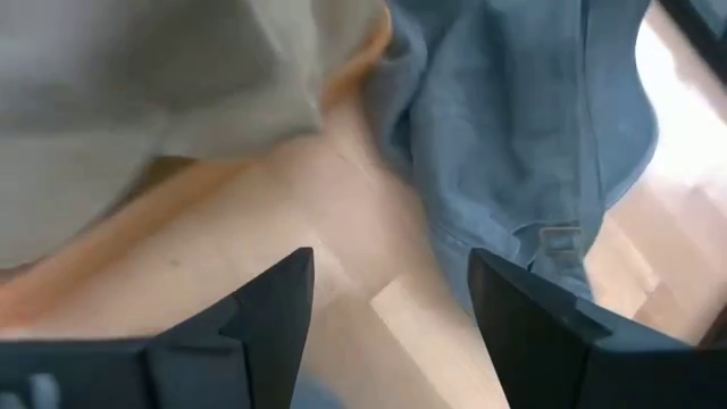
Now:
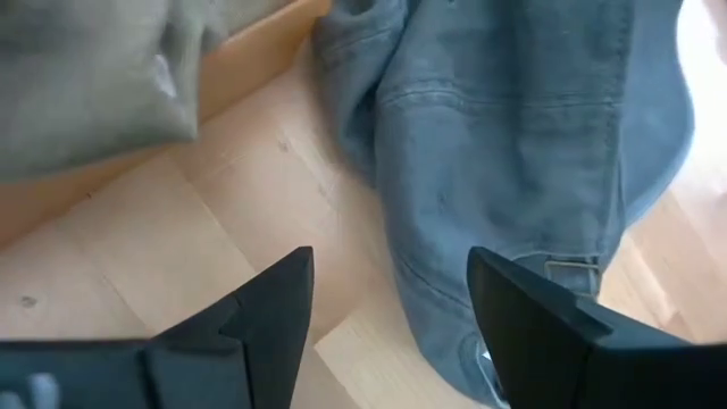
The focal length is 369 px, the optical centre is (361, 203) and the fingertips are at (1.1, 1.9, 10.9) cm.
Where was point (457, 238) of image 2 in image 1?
[474, 207]
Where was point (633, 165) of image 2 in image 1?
[610, 162]
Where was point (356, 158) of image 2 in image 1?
[395, 160]
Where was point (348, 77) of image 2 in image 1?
[390, 102]
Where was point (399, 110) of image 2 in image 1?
[427, 123]
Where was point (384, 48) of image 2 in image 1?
[414, 81]
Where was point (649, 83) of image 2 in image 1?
[615, 98]
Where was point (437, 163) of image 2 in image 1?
[456, 157]
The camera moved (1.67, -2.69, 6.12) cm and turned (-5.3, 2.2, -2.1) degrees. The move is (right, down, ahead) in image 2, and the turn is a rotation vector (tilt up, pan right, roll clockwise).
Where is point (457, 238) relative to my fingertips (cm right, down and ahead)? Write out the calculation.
Match in image 1: (474, 207)
Lens distortion: small
Corrected for the turn = (474, 207) rotated by (5.3, -2.2, 2.1) degrees = (459, 177)
Shift in y = 177 - 238 = -61 px
Pixels from centre = 177 - 203 = -26 px
Depth = (focal length · move down - pixels from centre · move ahead) / shift = (369 · (-2.69) - (-26) · 6.12) / (-61) = (-992.61 - (-159.12)) / (-61) = -833.49 / (-61) = 13.7 cm
Right of the camera = (x - centre x) · depth / focal length = (457 - 361) · 13.7 / 369 = 3.6 cm
Down from the camera = (y - centre y) · depth / focal length = (238 - 203) · 13.7 / 369 = 1.3 cm
From the fingertips = (right, down, depth) - fingertips = (3.6, 1.3, 13.7) - (1.1, 1.9, 10.9) = (2.5, -0.6, 2.8) cm
Would closing now pinch that exact spot? no
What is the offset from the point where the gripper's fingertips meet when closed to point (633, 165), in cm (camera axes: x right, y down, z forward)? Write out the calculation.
Match in image 1: (610, 162)
Lens distortion: small
Corrected for the turn = (610, 162) rotated by (5.3, -2.2, 2.1) degrees = (595, 137)
Shift in x = 595 - 633 = -38 px
Pixels from centre = 595 - 361 = 234 px
Depth = (focal length · move right - pixels from centre · move ahead) / shift = (369 · 1.67 - 234 · 6.12) / (-38) = (616.23 - 1432.08) / (-38) = -815.85 / (-38) = 21.5 cm
Right of the camera ≈ 16.1 cm
Down from the camera ≈ -2.2 cm
From the fingertips = (right, down, depth) - fingertips = (16.1, -2.2, 21.5) - (1.1, 1.9, 10.9) = (15.0, -4.1, 10.6) cm
Would closing now pinch that exact spot? no
